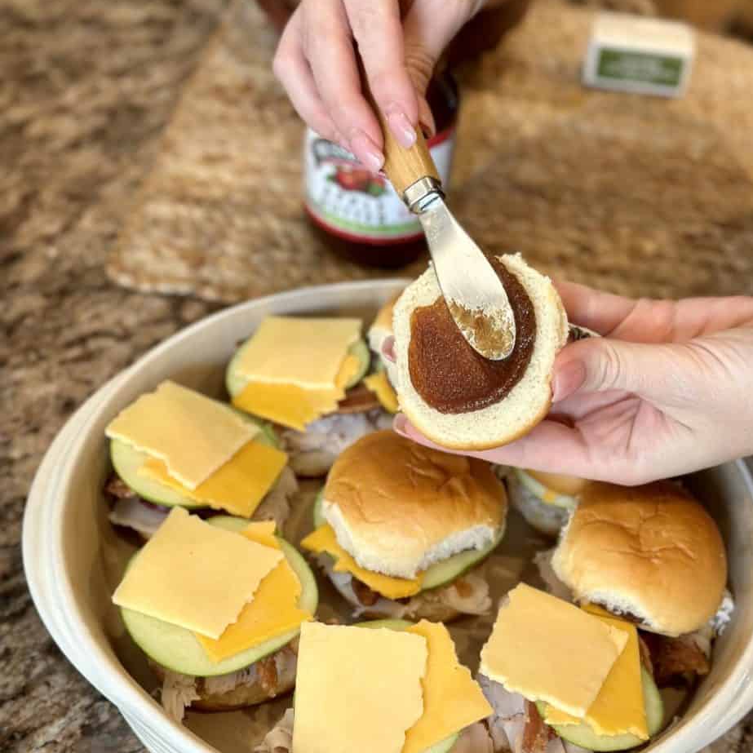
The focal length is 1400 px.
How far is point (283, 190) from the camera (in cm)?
76.7
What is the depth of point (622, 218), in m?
0.777
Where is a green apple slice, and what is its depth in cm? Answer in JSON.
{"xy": [188, 645], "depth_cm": 51.3}
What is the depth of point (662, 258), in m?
0.753
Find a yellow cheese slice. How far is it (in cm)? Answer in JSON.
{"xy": [195, 575], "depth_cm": 52.8}
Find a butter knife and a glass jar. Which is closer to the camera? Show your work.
Butter knife: pixel (452, 251), depth: about 51.5 cm
Glass jar: pixel (371, 195), depth: about 65.2 cm
Comparison: 51.5 < 65.2
Closer to the camera: butter knife
